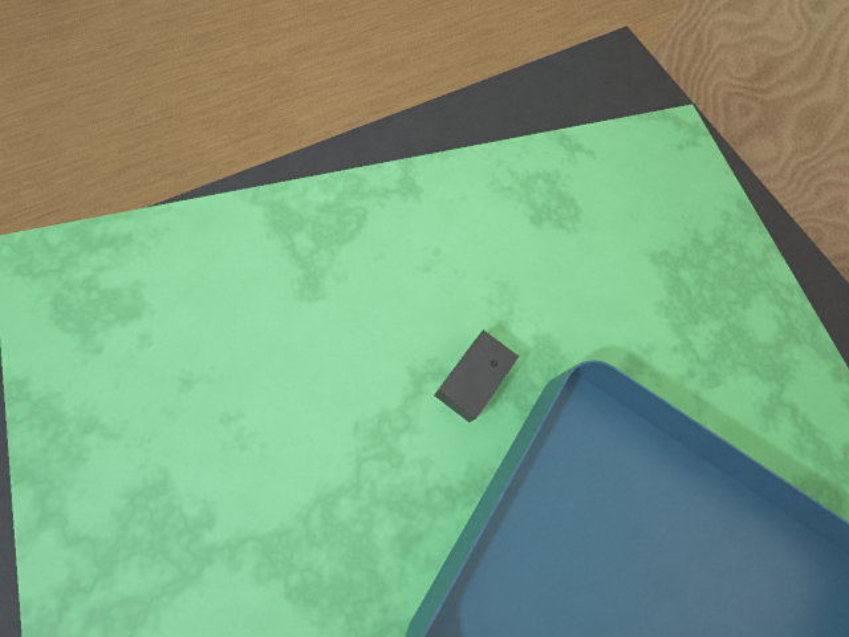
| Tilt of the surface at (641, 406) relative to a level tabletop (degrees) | 90 |
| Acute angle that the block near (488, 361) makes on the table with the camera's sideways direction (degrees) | 53 |
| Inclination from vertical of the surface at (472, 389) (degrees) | 90 |
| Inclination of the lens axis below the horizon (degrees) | 69 |
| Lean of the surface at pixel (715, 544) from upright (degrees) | 90 |
